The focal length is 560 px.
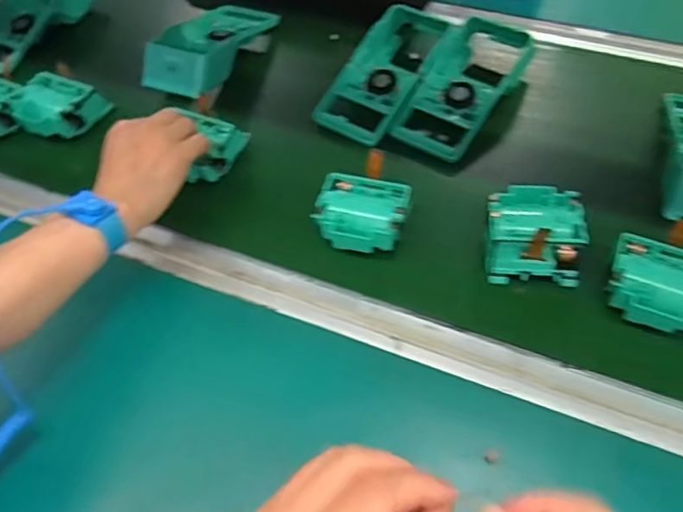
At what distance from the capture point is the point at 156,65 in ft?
2.058

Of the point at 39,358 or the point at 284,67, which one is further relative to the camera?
the point at 284,67

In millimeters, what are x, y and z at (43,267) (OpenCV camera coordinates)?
(-203, 8, 386)

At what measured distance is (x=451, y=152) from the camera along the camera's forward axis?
0.570 meters

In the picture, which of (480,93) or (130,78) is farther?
(130,78)

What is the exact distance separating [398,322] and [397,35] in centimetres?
38.7

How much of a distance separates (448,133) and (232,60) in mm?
269

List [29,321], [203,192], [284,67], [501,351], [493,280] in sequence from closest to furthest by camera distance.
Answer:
1. [29,321]
2. [501,351]
3. [493,280]
4. [203,192]
5. [284,67]

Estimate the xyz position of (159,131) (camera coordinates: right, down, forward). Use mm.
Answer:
(-153, -104, 476)

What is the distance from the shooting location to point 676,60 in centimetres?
65.7

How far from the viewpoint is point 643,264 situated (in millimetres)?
437

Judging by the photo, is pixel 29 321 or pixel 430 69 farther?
pixel 430 69

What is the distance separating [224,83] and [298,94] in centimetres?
9.0

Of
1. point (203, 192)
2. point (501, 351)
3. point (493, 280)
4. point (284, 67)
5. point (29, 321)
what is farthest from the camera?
point (284, 67)

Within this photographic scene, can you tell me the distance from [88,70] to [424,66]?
408 millimetres

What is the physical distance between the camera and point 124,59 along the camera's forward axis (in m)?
0.730

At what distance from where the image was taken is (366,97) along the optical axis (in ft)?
1.995

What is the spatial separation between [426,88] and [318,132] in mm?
126

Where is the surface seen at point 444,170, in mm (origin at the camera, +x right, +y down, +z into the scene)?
(107, -88, 581)

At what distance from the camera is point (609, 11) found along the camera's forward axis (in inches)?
32.91

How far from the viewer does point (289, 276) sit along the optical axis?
0.493 m

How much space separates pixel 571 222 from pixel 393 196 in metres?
0.152

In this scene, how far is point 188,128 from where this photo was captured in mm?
502
